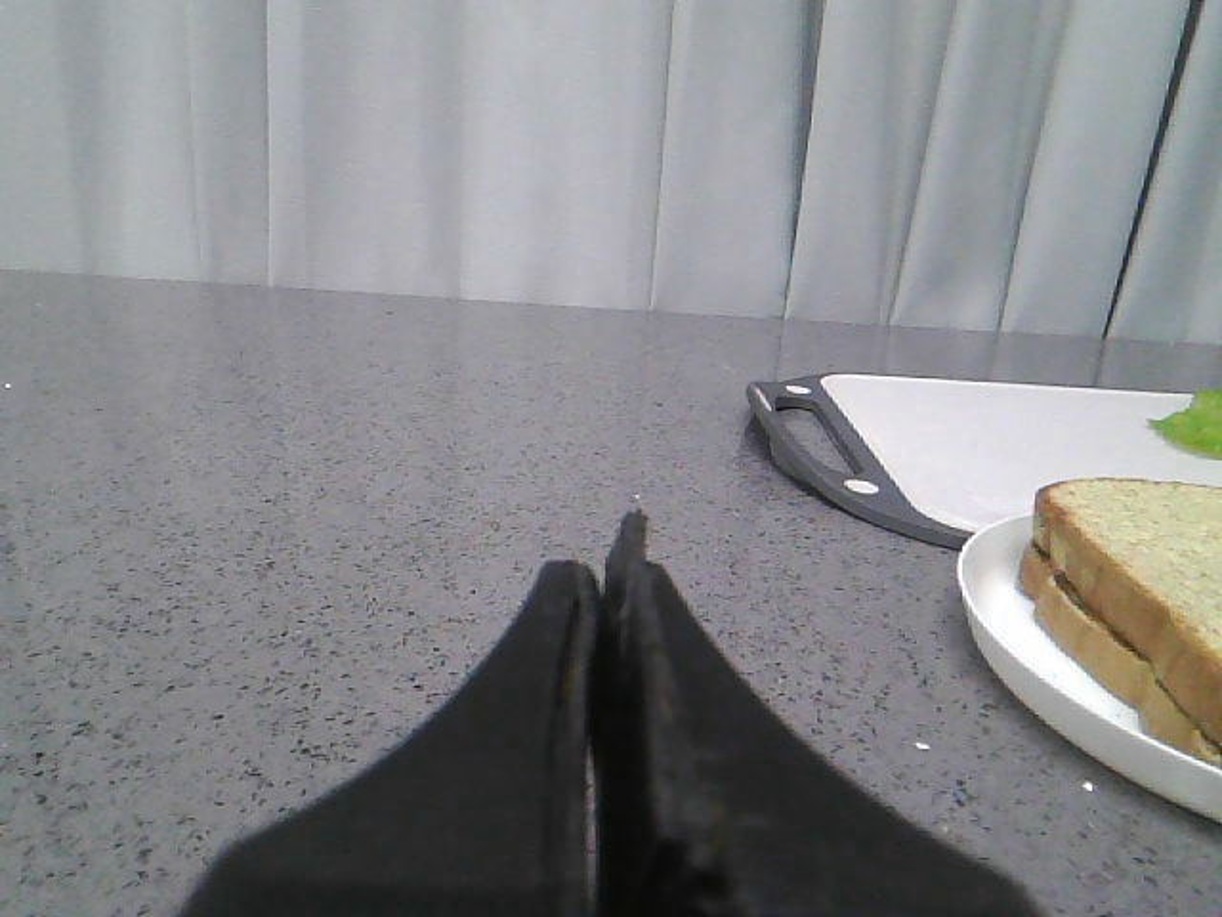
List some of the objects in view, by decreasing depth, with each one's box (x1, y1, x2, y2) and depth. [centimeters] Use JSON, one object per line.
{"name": "white cutting board", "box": [821, 374, 1222, 531], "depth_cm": 49.0}
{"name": "toasted sandwich", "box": [1020, 478, 1222, 766], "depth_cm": 29.1}
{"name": "white plate", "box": [959, 516, 1222, 821], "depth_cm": 26.8}

